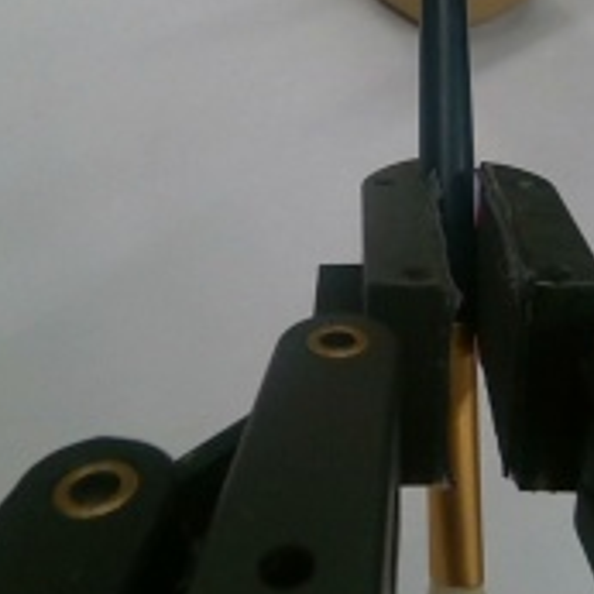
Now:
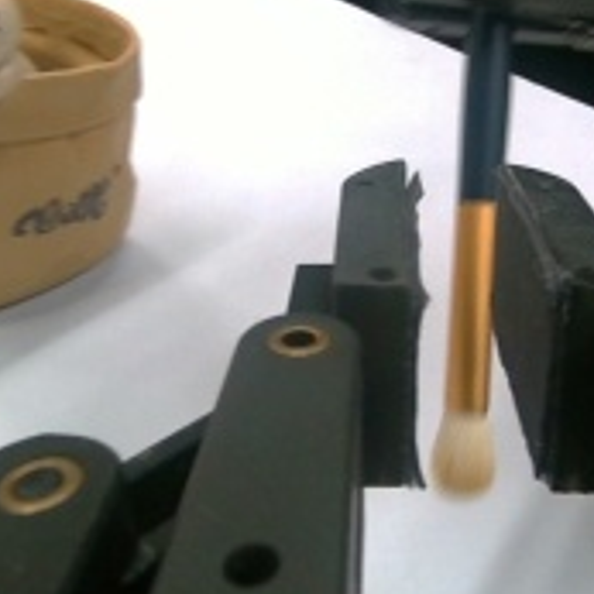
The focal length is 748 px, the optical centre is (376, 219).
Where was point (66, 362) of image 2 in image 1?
[512, 79]
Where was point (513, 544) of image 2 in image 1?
out of view
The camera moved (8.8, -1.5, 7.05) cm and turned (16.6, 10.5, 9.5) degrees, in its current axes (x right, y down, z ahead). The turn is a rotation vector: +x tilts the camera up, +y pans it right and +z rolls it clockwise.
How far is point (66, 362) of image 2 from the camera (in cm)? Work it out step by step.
Same point in image 1: (512, 79)
Lens distortion: small
Without the rotation = (512, 79) rotated by (-16.6, -10.5, -9.5) degrees = (366, 289)
Disparity in x = 366 - 66 = 300 px
Pixels from centre = 366 - 376 = -10 px
Depth = (focal length * move right - pixels from centre * move ahead) / disparity = (748 * 8.8 - (-10) * 7.05) / 300 = (6582.4 - (-70.5)) / 300 = 6652.9 / 300 = 22.2 cm
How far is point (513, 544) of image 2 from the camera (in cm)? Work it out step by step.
Same point in image 1: out of view, so can't triangulate
Depth: about 20.5 cm
